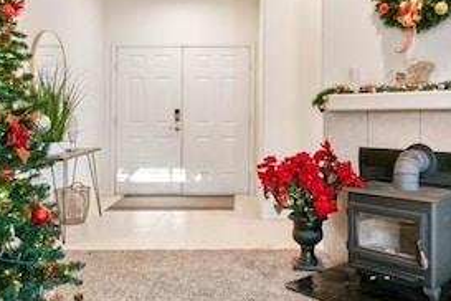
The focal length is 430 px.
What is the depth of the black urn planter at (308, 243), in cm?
274.0
